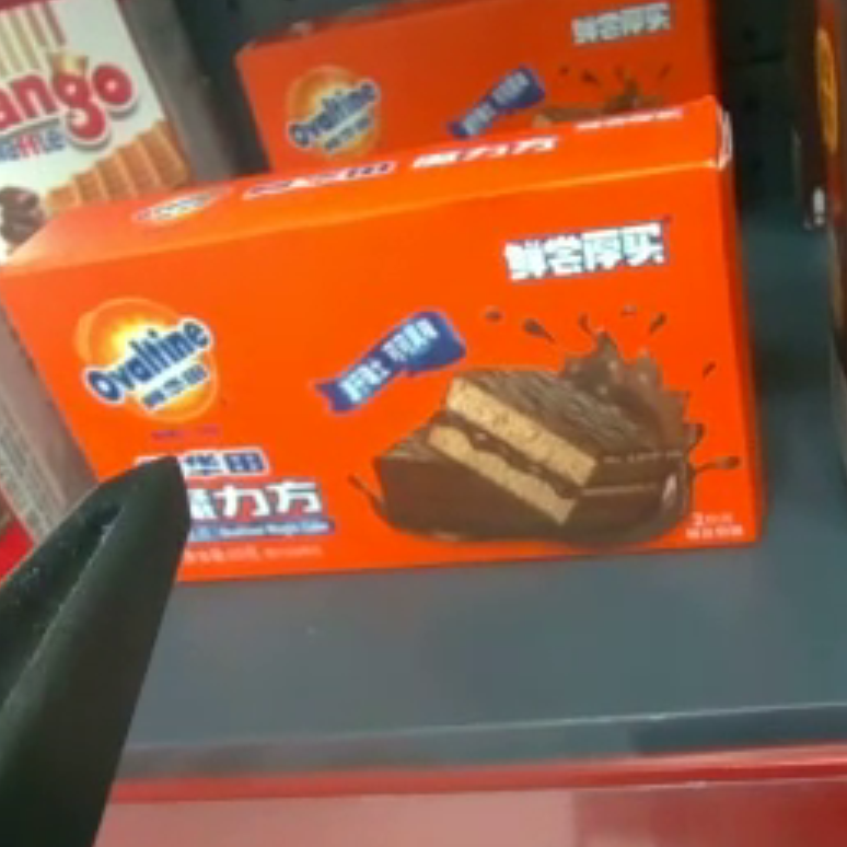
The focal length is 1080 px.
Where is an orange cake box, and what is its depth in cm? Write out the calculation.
Pixel: (412, 339)
Endpoints: (47, 386), (743, 320)
Span in pixels = √((743 - 47)² + (386 - 320)²) = 699 px
Real span ≈ 17.4 cm
Depth = focal length · real span / span in pixels = 1080 · 17.4 / 699 = 26.9 cm
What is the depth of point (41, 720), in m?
0.091
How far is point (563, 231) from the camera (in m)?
0.233
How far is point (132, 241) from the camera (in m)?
0.256
